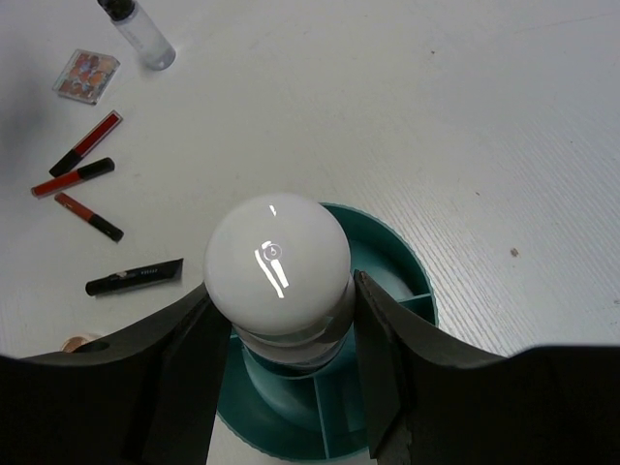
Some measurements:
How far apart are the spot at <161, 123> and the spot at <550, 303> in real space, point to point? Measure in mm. 416 millimeters
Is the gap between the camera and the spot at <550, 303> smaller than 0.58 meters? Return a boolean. true
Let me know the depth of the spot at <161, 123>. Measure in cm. 42.6 centimeters
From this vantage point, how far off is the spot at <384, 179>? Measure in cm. 33.8 centimeters
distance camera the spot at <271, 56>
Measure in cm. 41.5 centimeters
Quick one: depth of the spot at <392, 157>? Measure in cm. 34.3 centimeters
